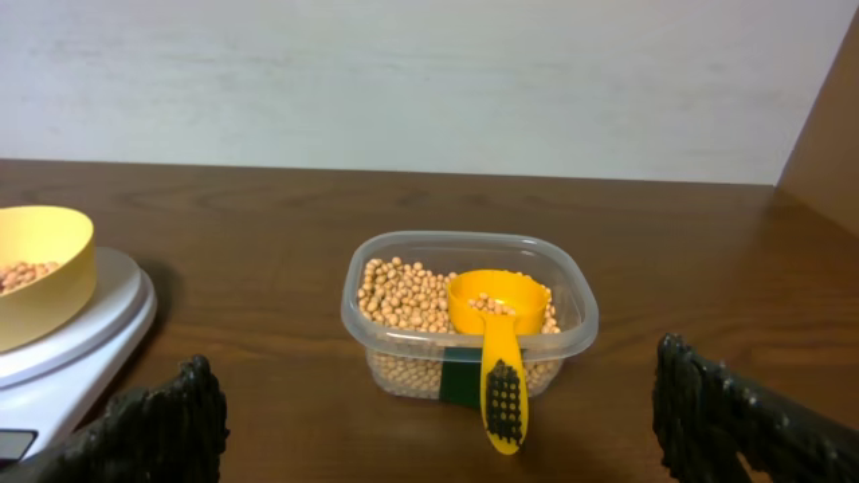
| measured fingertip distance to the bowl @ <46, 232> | 14.0 inches |
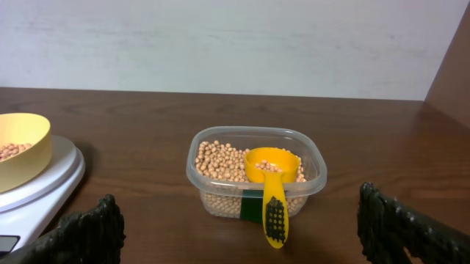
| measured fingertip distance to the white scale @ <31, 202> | 11.4 inches |
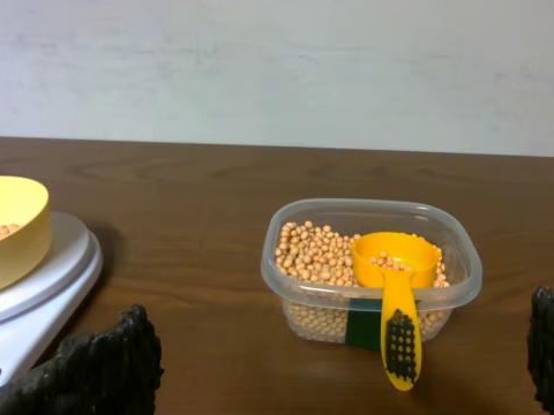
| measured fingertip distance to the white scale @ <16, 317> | 11.4 inches |
